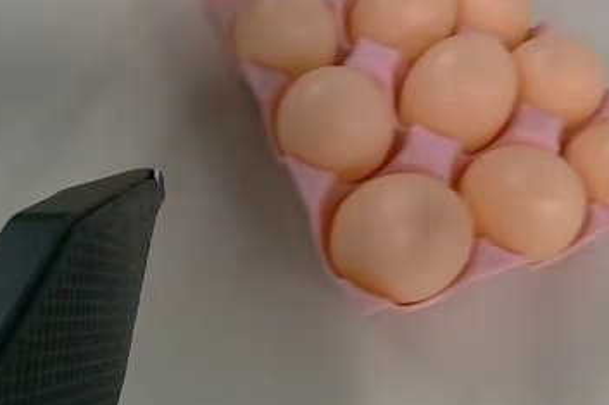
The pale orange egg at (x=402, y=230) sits 19.8cm from the camera.
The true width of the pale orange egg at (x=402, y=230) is 4.1cm.
